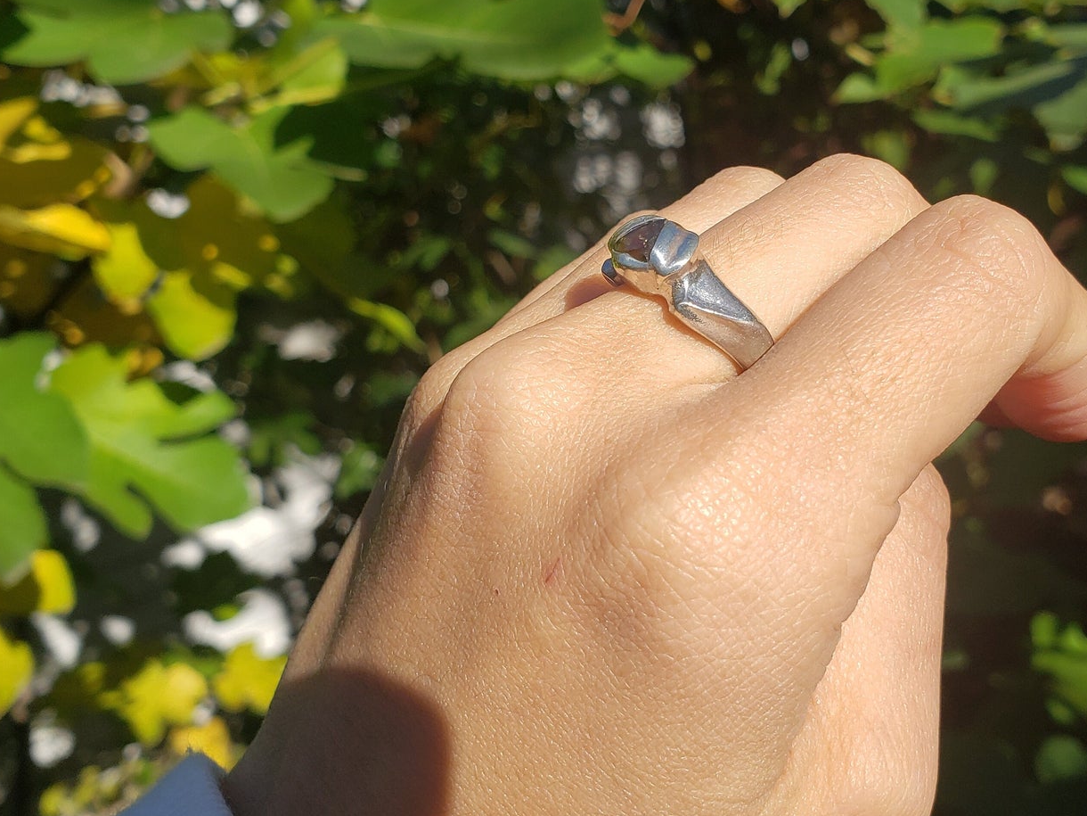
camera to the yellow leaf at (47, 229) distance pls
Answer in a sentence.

Measured from the camera, the yellow leaf at (47, 229) is 47.8cm away.

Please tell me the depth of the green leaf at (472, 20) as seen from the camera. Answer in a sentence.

In this image, the depth of the green leaf at (472, 20) is roughly 49.8cm.

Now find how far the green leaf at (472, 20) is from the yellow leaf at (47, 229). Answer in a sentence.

The distance separating the yellow leaf at (47, 229) and the green leaf at (472, 20) is roughly 17.6cm.

